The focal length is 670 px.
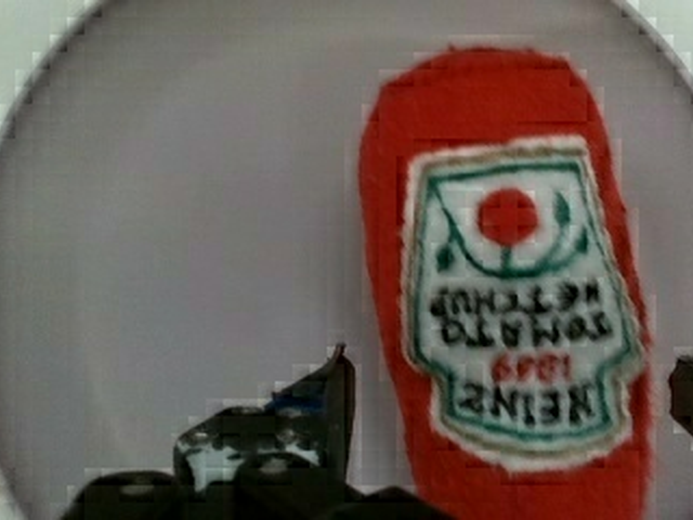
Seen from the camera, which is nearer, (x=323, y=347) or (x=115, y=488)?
(x=115, y=488)

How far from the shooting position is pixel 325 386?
13.5 cm

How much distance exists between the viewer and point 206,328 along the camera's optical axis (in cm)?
20.4

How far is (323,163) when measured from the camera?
194 millimetres

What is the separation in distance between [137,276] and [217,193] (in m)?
0.034

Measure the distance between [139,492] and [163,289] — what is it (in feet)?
0.367

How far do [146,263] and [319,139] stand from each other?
62 mm

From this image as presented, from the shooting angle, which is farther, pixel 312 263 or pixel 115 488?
pixel 312 263

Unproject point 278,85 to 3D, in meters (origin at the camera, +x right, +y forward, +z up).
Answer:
(-0.019, 0.189, 0.049)

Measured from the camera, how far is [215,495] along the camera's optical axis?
10.4 centimetres

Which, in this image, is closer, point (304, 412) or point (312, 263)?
point (304, 412)

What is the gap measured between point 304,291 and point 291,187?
0.103 feet

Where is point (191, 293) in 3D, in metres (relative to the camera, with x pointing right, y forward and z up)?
(-0.046, 0.202, -0.010)

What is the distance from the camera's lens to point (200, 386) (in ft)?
0.677

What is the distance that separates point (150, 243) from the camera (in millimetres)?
199

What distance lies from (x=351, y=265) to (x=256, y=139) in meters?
0.046

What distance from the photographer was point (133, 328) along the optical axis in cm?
20.4

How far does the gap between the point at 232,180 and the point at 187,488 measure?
11.3cm

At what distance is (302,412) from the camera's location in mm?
123

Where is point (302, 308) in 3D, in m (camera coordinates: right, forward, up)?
(-0.013, 0.203, -0.015)

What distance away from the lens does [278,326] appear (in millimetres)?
204
